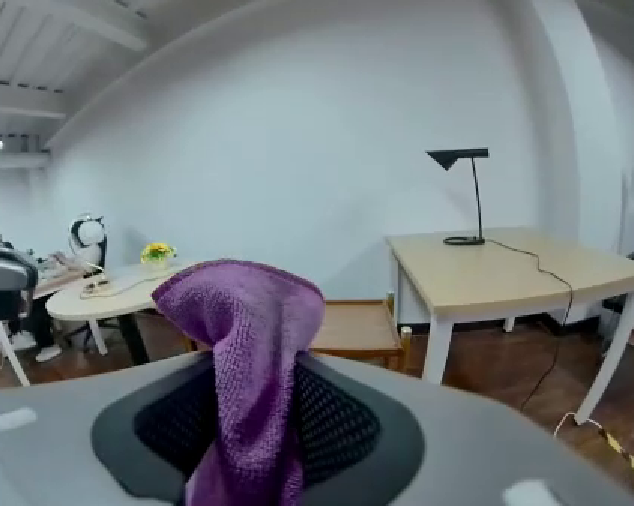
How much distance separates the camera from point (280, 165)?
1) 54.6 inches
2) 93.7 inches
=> 1
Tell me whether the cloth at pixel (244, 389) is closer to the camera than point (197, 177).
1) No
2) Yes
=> 2
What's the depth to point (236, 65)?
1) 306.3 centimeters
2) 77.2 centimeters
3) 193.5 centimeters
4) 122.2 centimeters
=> 4
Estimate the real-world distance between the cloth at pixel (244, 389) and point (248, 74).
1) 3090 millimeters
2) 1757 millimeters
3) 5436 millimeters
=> 2
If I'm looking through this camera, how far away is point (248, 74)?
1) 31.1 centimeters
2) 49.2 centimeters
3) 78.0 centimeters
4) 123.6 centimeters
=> 4
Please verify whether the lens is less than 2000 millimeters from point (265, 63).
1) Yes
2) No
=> 1
